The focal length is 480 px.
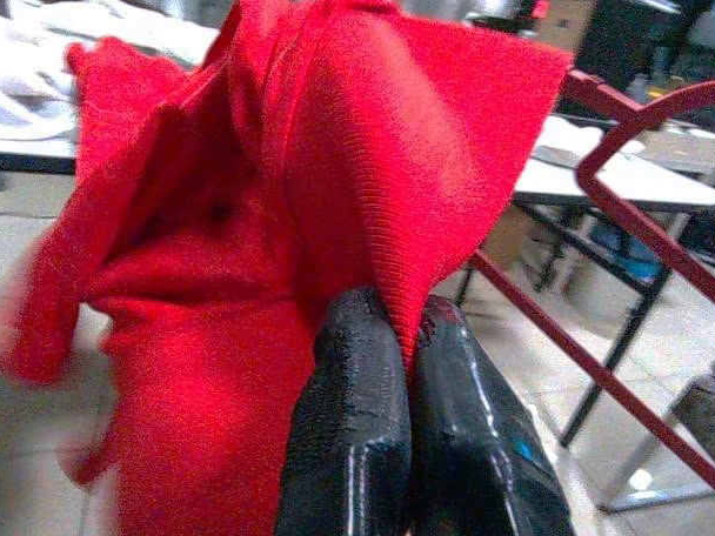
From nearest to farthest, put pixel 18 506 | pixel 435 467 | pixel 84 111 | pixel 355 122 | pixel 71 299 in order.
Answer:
pixel 435 467 → pixel 355 122 → pixel 71 299 → pixel 84 111 → pixel 18 506

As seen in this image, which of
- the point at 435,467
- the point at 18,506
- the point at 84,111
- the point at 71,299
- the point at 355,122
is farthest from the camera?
the point at 18,506

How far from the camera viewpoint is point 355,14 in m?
0.125

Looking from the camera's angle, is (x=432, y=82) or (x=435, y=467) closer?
(x=435, y=467)

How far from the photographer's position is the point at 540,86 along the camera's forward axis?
11.2 centimetres

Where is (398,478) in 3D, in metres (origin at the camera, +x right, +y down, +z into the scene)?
(0.005, 0.026, 0.057)

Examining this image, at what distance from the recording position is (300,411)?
0.064 metres

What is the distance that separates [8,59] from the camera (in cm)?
52.2

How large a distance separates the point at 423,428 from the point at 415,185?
4.3 cm

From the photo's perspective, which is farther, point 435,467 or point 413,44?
point 413,44

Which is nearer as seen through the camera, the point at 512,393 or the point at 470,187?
the point at 512,393

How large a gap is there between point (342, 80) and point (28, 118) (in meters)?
0.538

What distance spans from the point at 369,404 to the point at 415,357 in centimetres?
1.4

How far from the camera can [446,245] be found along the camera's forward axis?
0.084 meters

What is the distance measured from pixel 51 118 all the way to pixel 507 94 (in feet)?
1.846

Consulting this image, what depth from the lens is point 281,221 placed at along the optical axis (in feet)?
0.445

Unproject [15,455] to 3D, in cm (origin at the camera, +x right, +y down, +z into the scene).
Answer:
(-67.7, 37.2, 93.2)

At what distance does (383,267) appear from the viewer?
7.8cm

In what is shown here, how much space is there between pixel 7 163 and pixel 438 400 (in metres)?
0.535

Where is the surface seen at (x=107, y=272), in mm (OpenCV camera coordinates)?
(-117, 2, 221)

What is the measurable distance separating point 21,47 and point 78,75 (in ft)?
0.271

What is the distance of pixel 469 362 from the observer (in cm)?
6.8

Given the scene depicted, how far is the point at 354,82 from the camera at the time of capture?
0.333ft
